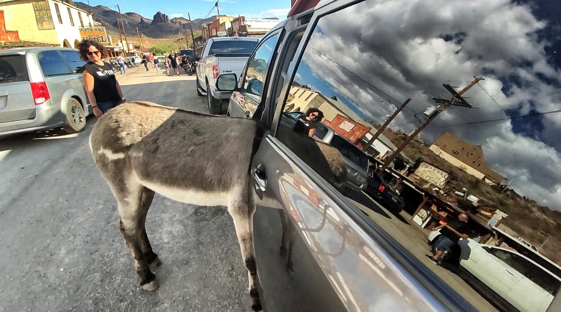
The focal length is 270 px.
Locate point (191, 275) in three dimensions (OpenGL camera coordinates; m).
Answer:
(-0.81, -1.08, -2.45)

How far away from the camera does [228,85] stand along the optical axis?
6121mm

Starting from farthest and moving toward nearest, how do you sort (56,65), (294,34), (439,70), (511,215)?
(56,65), (294,34), (439,70), (511,215)

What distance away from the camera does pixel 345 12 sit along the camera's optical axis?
3.70ft

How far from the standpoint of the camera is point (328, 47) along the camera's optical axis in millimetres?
1220

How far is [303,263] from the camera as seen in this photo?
1082mm

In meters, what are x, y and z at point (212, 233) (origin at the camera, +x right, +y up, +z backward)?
(-0.75, -0.86, -2.97)

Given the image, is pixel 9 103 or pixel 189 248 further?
pixel 9 103

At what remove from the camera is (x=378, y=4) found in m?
0.94

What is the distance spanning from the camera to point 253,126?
1.92 meters

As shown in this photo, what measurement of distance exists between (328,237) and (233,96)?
3214mm

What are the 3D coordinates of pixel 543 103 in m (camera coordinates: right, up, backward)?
(0.55, 0.11, -0.57)

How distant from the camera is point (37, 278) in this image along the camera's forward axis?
95.2 inches

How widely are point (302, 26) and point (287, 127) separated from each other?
646 millimetres

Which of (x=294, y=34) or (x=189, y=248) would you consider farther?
(x=189, y=248)

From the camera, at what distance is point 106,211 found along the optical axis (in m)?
3.38

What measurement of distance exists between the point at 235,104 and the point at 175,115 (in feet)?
4.51

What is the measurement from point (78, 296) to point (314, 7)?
9.29 ft

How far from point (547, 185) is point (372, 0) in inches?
30.9

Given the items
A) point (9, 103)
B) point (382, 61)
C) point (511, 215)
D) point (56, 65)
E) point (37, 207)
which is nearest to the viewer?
point (511, 215)

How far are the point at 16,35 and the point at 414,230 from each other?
34.6 meters

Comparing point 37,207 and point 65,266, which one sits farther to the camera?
point 37,207

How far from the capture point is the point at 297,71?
1474 millimetres
